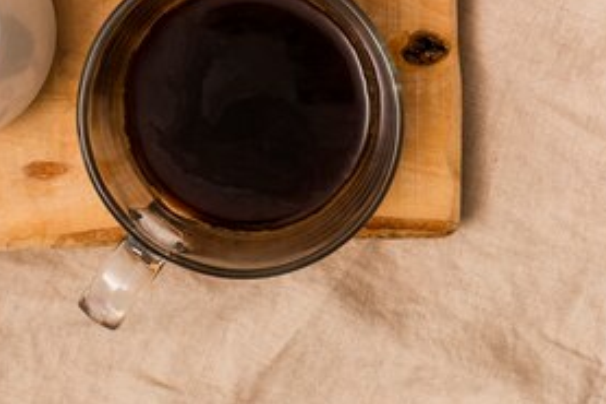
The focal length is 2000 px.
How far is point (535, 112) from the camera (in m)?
0.587
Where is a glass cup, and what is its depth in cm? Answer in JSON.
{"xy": [173, 219], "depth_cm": 53.1}
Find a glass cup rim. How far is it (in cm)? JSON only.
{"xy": [334, 1], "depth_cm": 52.1}
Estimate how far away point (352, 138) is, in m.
0.534
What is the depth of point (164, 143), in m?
0.536
